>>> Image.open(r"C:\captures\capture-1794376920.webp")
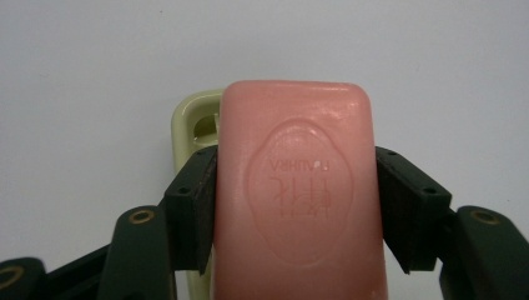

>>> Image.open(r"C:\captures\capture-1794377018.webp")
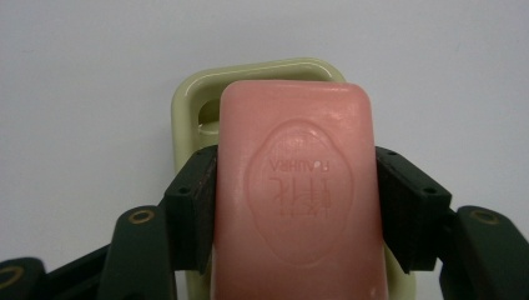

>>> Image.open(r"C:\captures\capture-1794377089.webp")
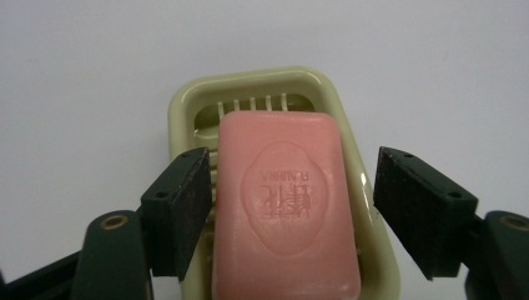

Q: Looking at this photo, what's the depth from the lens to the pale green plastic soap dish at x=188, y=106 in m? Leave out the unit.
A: 0.131
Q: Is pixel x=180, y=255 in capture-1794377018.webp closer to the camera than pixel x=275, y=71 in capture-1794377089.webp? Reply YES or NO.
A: YES.
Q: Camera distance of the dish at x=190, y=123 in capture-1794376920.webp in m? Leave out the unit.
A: 0.153
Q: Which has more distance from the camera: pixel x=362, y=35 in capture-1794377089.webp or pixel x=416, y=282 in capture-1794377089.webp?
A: pixel x=362, y=35 in capture-1794377089.webp
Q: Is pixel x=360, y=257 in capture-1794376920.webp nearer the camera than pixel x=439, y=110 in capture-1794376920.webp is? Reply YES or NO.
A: YES.
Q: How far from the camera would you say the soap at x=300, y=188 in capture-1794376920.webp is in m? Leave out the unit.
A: 0.079
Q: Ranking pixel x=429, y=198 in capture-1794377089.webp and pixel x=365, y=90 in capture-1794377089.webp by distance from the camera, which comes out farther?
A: pixel x=365, y=90 in capture-1794377089.webp
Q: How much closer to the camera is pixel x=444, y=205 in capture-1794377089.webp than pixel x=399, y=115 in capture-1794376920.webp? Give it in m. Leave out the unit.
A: 0.130
